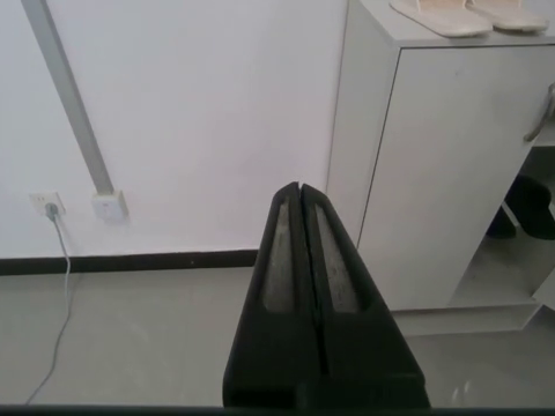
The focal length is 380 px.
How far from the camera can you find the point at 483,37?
0.52 metres

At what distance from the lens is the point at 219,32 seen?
0.76 m

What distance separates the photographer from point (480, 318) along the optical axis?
1076 mm

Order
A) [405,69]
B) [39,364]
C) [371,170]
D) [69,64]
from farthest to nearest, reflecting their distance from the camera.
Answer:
[39,364], [69,64], [371,170], [405,69]

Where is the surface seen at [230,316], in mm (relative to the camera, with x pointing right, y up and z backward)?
(-134, -304, -1058)

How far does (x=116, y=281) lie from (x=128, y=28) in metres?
0.72

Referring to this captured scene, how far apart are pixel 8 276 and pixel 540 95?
1393 mm

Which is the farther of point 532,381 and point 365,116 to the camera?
point 532,381

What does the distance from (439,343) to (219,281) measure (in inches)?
25.62

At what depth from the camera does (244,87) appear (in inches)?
32.81

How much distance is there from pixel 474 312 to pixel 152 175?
968mm

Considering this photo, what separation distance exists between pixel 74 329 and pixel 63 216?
0.31 m

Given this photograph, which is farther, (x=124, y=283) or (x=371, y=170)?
(x=124, y=283)

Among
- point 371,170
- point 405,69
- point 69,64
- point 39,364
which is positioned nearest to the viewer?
point 405,69

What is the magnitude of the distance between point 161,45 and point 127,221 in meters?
0.49

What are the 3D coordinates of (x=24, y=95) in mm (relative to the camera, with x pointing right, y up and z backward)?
(-544, 242, -795)

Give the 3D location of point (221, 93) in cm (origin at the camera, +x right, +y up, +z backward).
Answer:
(-12.6, 25.4, -83.5)

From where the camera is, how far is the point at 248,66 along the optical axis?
80.6 centimetres

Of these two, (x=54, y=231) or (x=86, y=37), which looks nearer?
(x=86, y=37)

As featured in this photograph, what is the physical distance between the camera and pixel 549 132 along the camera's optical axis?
746 millimetres

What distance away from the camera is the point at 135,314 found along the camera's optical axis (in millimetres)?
1056

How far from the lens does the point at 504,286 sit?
1.00m

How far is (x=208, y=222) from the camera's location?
3.514 ft
